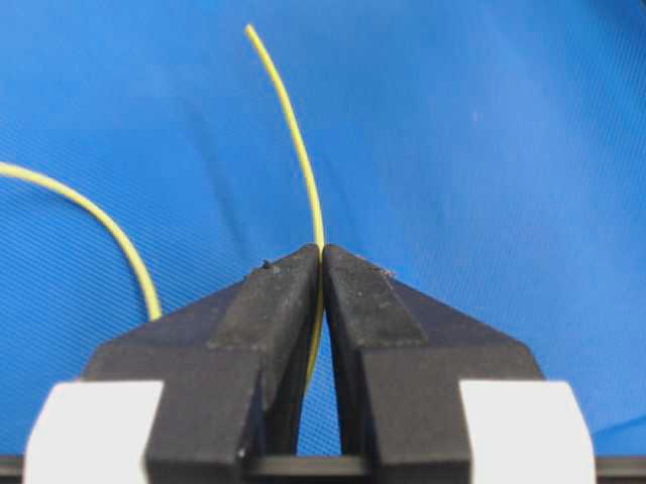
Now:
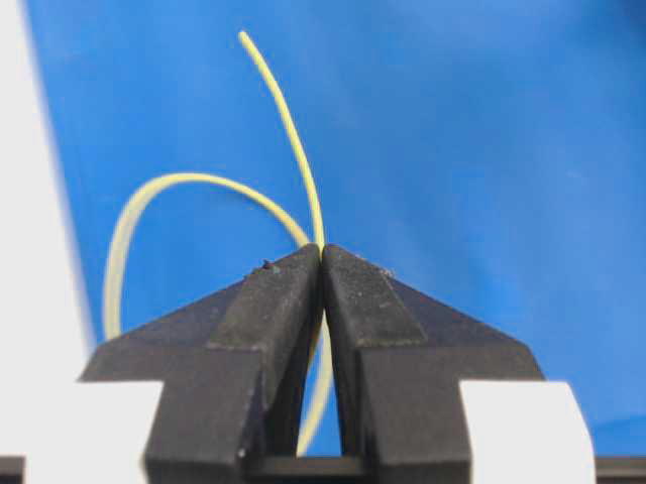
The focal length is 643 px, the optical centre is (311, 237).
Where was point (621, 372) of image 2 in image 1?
[598, 339]
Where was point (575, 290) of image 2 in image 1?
[510, 239]
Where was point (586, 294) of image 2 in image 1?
[526, 242]
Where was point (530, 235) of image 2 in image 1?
[433, 175]
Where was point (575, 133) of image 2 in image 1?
[464, 39]
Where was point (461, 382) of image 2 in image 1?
on the gripper
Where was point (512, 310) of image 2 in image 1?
[428, 278]
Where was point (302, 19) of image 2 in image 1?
out of view
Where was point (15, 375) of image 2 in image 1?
out of view
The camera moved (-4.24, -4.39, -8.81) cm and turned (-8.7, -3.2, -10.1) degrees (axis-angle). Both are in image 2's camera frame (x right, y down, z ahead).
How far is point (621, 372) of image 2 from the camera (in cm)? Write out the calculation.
Same point in image 1: (598, 339)
Lens distortion: small
Corrected for the turn = (598, 339) rotated by (8.7, 3.2, 10.1) degrees = (622, 294)
Parallax in y = 294 - 372 = -78 px
Pixels from centre = 294 - 237 = 57 px
Depth = (focal length * move down - pixels from centre * move ahead) / parallax = (643 * (-4.39) - 57 * (-8.81)) / (-78) = (-2822.77 - (-502.17)) / (-78) = -2320.6 / (-78) = 29.8 cm
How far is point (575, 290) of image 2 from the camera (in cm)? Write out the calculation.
Same point in image 1: (510, 239)
Lens distortion: small
Corrected for the turn = (510, 239) rotated by (8.7, 3.2, 10.1) degrees = (557, 180)
Parallax in y = 180 - 290 = -110 px
Pixels from centre = 180 - 237 = -57 px
Depth = (focal length * move down - pixels from centre * move ahead) / parallax = (643 * (-4.39) - (-57) * (-8.81)) / (-110) = (-2822.77 - 502.17) / (-110) = -3324.94 / (-110) = 30.2 cm
